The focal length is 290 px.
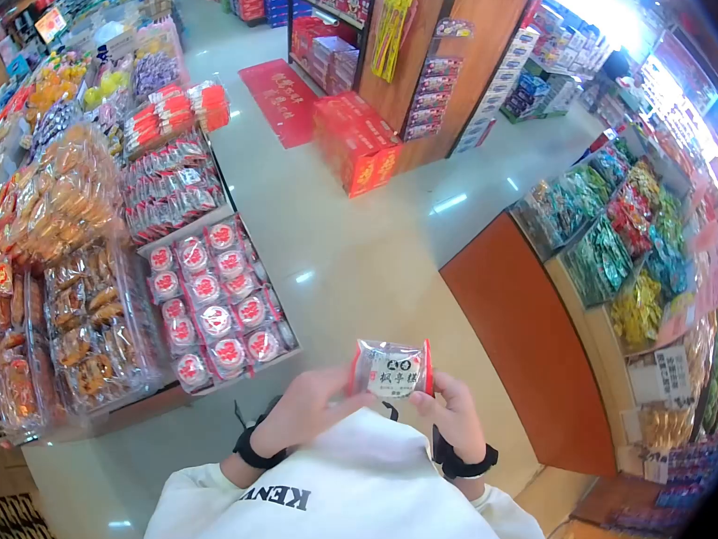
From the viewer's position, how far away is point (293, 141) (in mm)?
1984

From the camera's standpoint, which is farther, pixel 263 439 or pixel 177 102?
pixel 177 102

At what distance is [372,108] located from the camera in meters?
1.628

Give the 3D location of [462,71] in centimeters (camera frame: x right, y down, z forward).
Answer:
(67.7, -122.7, 139.8)

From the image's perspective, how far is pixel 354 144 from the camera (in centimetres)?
146.1

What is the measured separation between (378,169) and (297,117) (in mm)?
935

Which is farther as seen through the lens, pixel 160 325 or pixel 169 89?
pixel 169 89

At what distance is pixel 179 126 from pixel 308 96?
1.782 metres

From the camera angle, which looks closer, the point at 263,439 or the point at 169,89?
the point at 263,439

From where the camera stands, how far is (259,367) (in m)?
0.523

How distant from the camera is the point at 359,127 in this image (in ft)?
4.880

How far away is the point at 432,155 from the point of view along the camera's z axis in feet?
6.314

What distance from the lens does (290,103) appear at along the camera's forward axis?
82.43 inches

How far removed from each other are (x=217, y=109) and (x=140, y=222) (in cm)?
43.9

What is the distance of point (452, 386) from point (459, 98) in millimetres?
1812

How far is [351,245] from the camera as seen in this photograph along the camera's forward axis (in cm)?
233.8

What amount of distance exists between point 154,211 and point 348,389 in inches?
22.59

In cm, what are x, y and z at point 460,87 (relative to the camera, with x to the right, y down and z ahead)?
(66.2, -113.1, 146.6)

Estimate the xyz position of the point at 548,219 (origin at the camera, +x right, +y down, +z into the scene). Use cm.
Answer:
(73.0, -18.5, 91.4)

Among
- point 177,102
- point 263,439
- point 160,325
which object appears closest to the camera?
point 263,439

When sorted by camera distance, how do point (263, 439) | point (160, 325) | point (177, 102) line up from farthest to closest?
point (177, 102)
point (160, 325)
point (263, 439)

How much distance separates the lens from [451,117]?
66.48 inches

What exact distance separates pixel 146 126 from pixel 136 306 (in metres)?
0.594
